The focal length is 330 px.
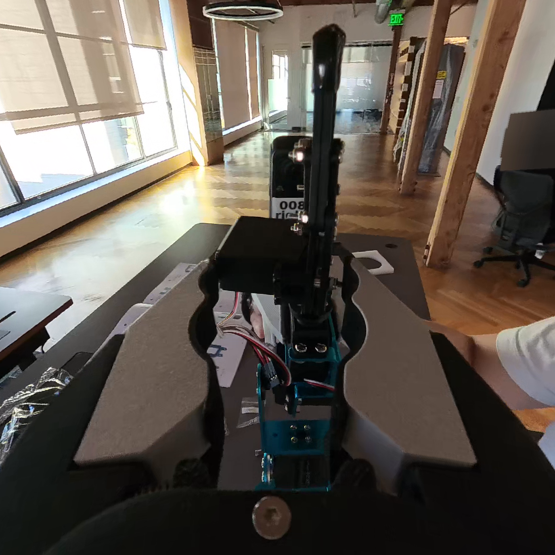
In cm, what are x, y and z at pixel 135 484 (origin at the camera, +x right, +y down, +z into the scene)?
(-2.6, 3.9, 5.9)

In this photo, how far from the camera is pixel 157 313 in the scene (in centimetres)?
10.0

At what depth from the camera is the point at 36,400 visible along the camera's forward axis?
53.7 centimetres

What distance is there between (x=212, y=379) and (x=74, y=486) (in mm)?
31

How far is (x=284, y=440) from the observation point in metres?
0.222

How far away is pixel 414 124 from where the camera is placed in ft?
14.719

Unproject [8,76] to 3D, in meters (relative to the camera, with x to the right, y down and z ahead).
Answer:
(-2.755, -2.046, 3.489)

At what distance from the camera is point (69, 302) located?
1.518 meters

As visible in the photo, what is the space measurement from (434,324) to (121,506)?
49.6cm

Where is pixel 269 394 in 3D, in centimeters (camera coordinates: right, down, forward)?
(-1.1, 18.3, 49.5)

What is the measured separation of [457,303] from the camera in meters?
2.540

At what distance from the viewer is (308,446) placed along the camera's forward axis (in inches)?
8.64

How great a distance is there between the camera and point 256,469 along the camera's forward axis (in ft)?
1.420

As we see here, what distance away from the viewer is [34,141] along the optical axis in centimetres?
382.5
